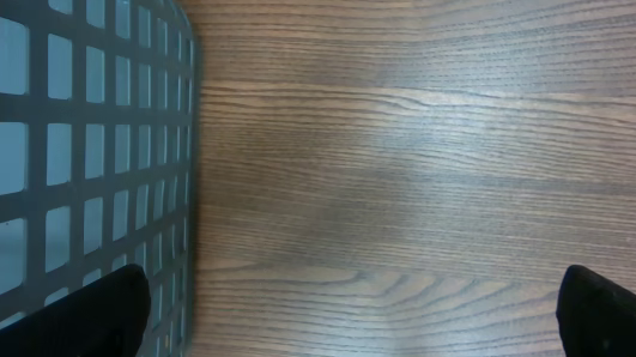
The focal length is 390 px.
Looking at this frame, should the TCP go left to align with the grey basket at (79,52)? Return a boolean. true
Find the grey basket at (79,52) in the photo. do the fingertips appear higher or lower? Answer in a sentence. In the photo, the fingertips appear lower than the grey basket at (79,52).
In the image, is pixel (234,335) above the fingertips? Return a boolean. False.
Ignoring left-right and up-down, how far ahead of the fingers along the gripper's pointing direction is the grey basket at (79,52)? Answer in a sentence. Only counting the approach direction, the grey basket at (79,52) is forward of the fingertip plane by 5in.
